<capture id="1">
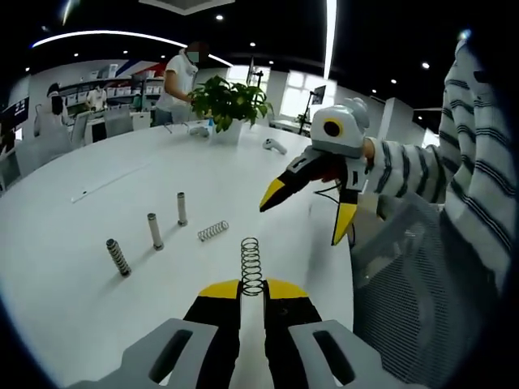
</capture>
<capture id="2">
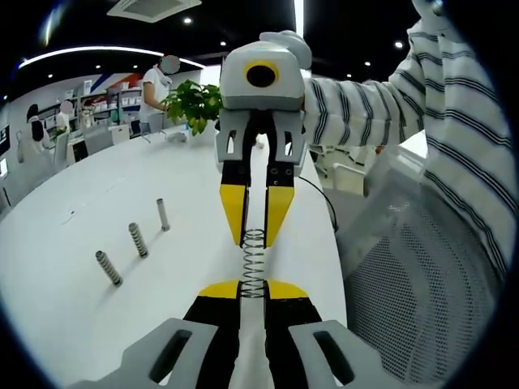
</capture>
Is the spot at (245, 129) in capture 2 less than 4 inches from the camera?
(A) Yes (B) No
(B) No
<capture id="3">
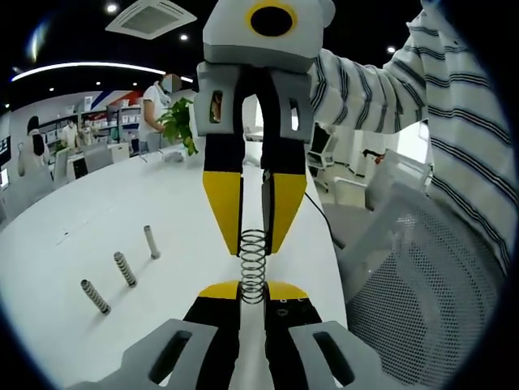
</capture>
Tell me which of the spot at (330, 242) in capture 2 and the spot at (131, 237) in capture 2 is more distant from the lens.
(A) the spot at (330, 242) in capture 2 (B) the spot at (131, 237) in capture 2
(A) the spot at (330, 242) in capture 2
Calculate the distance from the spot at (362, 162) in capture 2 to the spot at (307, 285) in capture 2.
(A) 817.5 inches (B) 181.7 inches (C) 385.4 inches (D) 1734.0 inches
(B) 181.7 inches
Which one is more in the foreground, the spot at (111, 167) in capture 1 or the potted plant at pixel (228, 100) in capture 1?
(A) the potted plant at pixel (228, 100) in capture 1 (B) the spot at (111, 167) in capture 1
(B) the spot at (111, 167) in capture 1
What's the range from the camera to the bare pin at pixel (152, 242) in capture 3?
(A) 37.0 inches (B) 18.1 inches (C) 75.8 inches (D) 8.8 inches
(D) 8.8 inches
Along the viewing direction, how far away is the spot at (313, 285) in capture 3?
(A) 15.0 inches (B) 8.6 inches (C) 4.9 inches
(B) 8.6 inches
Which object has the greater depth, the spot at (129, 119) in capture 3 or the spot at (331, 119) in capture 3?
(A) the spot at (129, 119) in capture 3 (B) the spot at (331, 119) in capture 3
(A) the spot at (129, 119) in capture 3
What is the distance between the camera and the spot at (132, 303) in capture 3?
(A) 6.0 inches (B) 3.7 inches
(A) 6.0 inches
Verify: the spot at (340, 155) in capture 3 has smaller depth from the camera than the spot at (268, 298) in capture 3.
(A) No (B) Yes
(A) No
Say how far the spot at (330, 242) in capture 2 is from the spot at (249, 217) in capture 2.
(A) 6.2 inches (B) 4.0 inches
(A) 6.2 inches
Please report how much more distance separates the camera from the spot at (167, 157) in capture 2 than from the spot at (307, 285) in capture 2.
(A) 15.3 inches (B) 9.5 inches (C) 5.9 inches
(A) 15.3 inches
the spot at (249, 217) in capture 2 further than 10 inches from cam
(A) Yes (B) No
(A) Yes
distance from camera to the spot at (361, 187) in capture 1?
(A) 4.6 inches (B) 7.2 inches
(B) 7.2 inches
